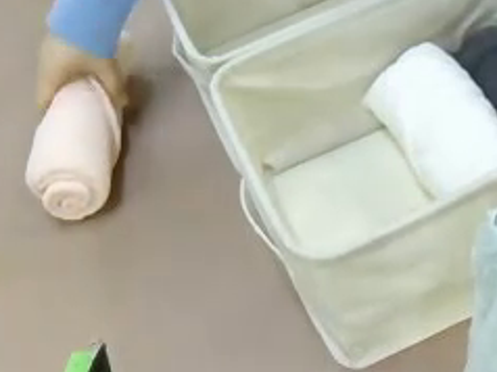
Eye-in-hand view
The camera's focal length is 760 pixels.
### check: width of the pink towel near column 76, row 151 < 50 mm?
No

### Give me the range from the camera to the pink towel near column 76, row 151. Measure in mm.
Maybe 671 mm.

